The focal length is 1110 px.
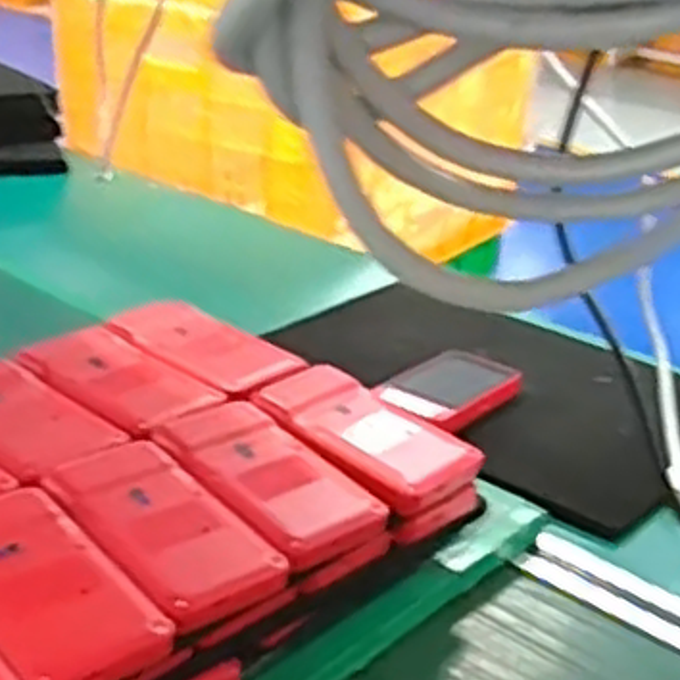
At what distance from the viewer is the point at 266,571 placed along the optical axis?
48.2 centimetres

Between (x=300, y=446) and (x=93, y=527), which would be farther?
(x=300, y=446)

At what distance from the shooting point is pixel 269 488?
534mm

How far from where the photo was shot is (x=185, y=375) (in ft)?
2.088

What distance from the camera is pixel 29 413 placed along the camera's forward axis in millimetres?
582

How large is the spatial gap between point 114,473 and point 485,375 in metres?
0.388

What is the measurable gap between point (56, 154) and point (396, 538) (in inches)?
37.94

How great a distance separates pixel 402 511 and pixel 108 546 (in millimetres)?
148

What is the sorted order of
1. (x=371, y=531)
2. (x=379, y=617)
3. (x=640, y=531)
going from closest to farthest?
(x=371, y=531) < (x=379, y=617) < (x=640, y=531)

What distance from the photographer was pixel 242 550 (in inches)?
19.30

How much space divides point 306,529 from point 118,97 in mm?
1158

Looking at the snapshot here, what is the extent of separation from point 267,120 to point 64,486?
3.463 feet

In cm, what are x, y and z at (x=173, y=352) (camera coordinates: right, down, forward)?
(-9.8, 0.8, 66.1)

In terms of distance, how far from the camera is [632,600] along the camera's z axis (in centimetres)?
64.1

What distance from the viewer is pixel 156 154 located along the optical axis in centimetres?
158.9

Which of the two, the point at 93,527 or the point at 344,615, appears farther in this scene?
the point at 344,615

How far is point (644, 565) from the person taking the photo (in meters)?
0.674

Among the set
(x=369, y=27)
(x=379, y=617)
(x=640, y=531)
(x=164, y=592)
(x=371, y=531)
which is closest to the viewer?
(x=369, y=27)

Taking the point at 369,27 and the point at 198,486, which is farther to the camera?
the point at 198,486

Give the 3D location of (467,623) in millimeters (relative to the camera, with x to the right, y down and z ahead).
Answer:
(72, 159, 608)

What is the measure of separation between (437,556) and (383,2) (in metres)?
0.467

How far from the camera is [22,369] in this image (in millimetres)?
627

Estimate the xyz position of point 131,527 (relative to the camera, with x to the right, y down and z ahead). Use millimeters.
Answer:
(-95, 86, 500)
